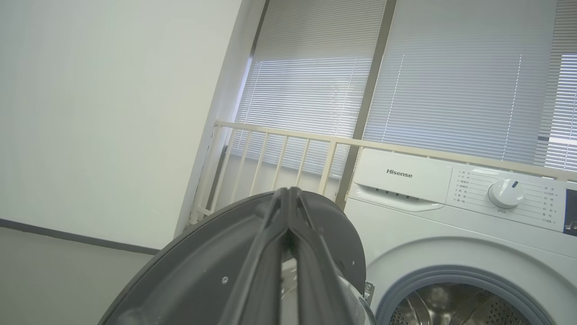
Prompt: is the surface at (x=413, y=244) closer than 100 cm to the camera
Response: Yes.

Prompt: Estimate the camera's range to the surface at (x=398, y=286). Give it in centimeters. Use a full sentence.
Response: The surface at (x=398, y=286) sits 49.0 cm from the camera.

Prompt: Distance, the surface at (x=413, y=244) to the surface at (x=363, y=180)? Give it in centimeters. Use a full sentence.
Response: The estimated distance from the surface at (x=363, y=180) to the surface at (x=413, y=244) is 17.9 cm.

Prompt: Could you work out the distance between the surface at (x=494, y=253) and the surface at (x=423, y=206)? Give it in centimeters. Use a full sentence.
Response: The surface at (x=423, y=206) lies at a distance from the surface at (x=494, y=253) of about 14.9 cm.

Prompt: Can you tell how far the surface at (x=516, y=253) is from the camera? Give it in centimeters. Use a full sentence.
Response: The z-distance from the camera to the surface at (x=516, y=253) is 40.0 cm.

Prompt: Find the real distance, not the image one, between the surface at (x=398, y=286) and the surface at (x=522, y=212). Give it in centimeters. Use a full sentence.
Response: The straight-line distance between the surface at (x=398, y=286) and the surface at (x=522, y=212) is 28.1 cm.

